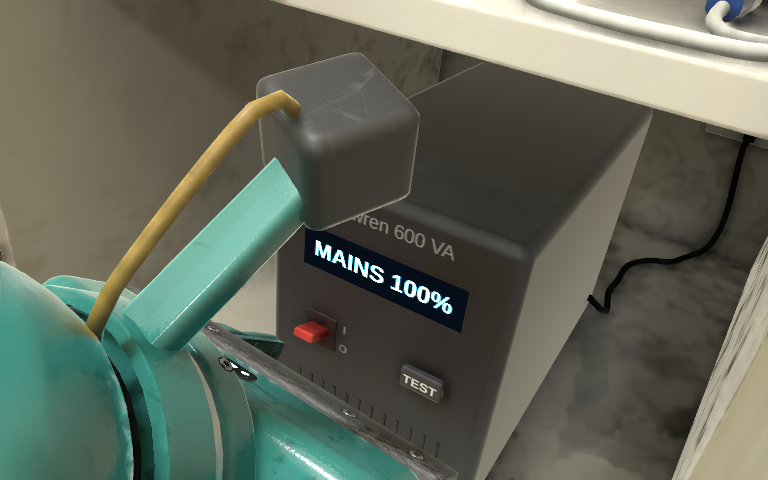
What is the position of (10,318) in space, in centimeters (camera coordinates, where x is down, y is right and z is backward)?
(1.0, -5.0, -8.5)

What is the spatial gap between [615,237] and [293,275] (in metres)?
0.47

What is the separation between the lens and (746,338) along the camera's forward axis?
360 mm

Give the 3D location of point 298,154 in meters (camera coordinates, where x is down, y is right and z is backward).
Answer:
(-0.015, -0.015, -0.110)

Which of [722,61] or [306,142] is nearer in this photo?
[306,142]

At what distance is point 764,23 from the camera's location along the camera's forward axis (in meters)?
0.24

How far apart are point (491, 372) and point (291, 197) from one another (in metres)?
0.23

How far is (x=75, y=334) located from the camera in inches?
3.72

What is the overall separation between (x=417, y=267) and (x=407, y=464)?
7.13 inches

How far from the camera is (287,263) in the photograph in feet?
1.23

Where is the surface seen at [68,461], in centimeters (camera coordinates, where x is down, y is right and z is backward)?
(2.8, -4.0, -8.1)

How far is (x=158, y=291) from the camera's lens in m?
0.12

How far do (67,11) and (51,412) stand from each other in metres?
0.39

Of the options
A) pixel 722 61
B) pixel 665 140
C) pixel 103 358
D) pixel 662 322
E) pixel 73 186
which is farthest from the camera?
pixel 665 140

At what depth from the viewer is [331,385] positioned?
398mm

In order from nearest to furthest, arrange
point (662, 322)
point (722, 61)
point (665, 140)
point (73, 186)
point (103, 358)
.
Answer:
1. point (103, 358)
2. point (722, 61)
3. point (73, 186)
4. point (662, 322)
5. point (665, 140)

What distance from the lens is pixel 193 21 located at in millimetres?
475

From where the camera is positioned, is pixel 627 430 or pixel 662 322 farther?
pixel 662 322

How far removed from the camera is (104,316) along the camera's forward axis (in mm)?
105

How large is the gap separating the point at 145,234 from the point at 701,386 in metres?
0.53

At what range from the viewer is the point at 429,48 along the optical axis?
30.48 inches

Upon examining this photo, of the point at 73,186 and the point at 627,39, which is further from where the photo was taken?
the point at 73,186

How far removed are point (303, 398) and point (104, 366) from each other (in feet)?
0.23
